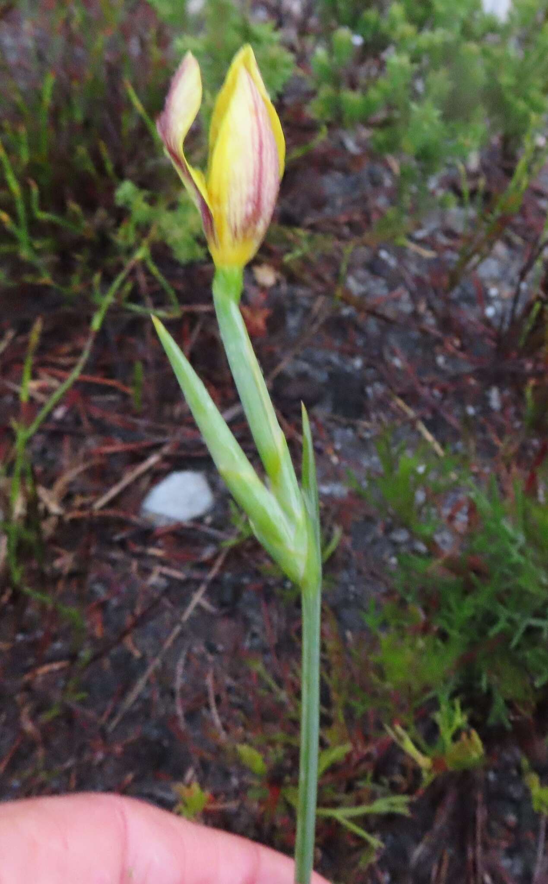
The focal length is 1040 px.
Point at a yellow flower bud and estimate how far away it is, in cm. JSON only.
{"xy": [230, 156], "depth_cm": 17.8}
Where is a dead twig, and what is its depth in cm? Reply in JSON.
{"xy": [167, 642], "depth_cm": 31.5}
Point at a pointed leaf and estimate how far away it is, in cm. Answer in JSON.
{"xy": [234, 465], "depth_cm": 18.4}
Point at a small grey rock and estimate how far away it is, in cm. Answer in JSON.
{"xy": [178, 499], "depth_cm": 34.0}
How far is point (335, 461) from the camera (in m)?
0.35
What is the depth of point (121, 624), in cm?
31.9
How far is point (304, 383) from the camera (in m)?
0.35
